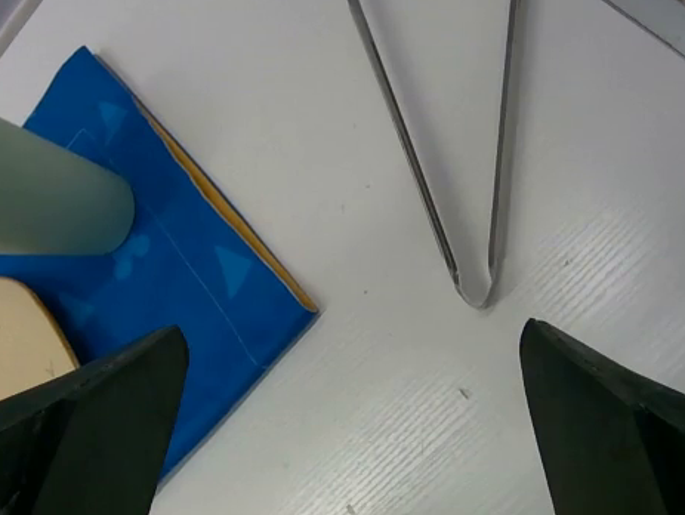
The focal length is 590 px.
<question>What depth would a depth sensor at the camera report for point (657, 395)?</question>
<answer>0.092 m</answer>
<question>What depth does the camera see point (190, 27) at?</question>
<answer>0.420 m</answer>
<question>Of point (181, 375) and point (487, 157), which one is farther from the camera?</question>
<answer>point (487, 157)</answer>
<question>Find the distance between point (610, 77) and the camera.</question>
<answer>0.293 m</answer>
